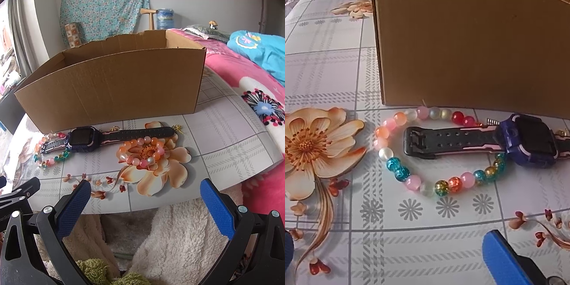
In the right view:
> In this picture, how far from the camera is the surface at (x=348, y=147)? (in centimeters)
18.2 cm
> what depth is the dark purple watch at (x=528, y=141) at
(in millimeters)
197 mm
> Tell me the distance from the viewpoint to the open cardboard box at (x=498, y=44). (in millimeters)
176 mm
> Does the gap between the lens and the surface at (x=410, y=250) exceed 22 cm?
no
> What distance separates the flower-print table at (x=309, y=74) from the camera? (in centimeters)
22.9 cm
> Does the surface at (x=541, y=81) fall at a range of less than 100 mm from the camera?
no
